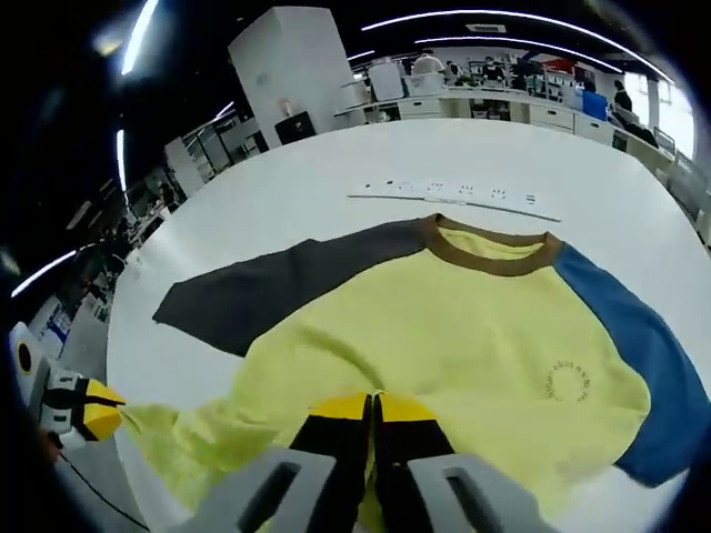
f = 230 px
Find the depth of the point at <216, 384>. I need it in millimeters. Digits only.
171
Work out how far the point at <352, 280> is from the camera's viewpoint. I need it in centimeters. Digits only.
21
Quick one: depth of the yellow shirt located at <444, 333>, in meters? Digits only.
0.15
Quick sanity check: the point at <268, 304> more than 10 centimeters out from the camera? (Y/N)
Y
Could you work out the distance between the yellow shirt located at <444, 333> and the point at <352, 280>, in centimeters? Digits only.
9
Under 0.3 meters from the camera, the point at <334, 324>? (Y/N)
Y
